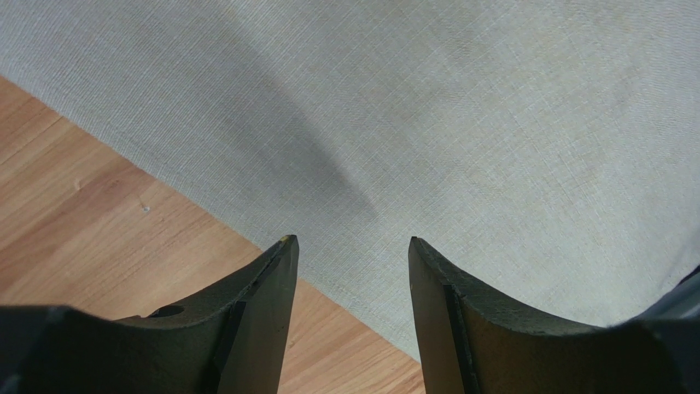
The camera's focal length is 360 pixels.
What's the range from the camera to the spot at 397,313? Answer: Its depth is about 8.2 in.
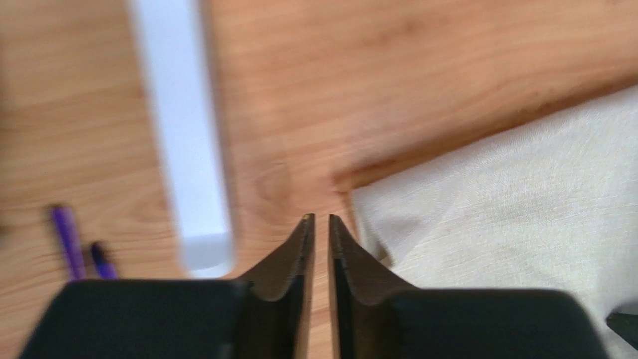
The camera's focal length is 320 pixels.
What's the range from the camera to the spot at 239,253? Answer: Its depth is about 8.5 in.
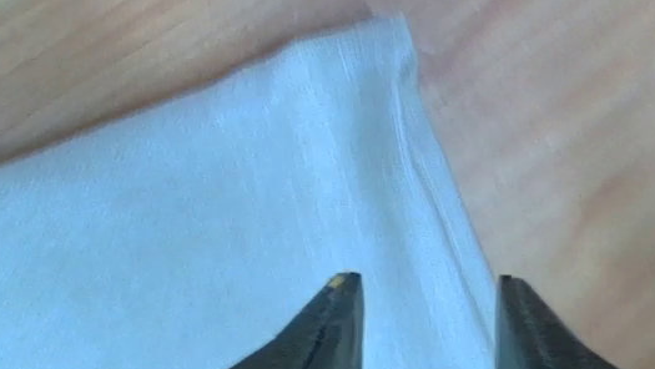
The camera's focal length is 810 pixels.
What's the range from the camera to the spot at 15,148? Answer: Its depth is about 8.4 in.
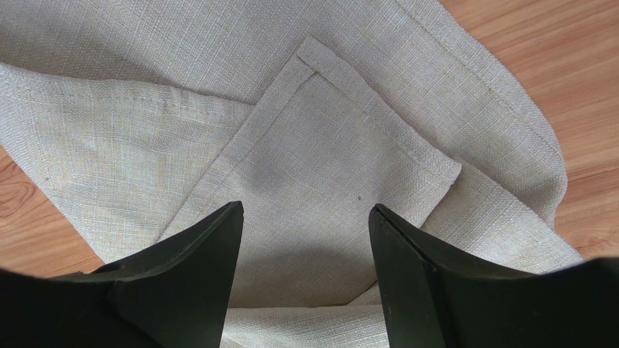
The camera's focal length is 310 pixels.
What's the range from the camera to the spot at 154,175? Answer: Its depth is about 6.4 in.
